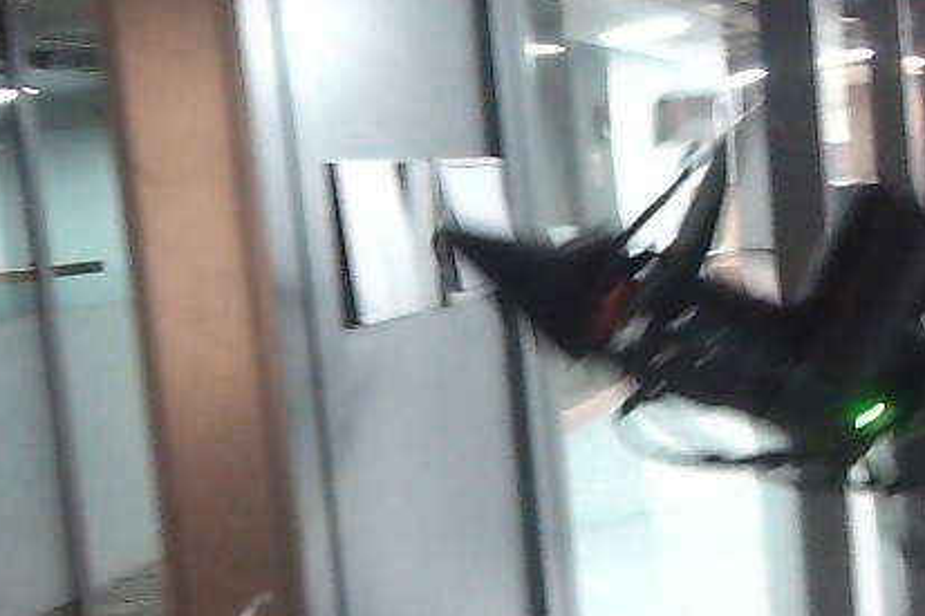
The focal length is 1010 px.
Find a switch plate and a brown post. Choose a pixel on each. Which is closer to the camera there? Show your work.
Switch plate: at (415, 234), depth ≈ 63.6 cm
Brown post: at (169, 193), depth ≈ 53.6 cm
Compare the depths: 53.6 < 63.6
Closer to the camera: brown post
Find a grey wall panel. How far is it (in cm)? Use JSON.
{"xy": [393, 484], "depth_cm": 60.0}
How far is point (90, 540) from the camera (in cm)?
351.0
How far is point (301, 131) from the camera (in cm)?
55.4
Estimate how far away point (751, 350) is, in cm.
42.0
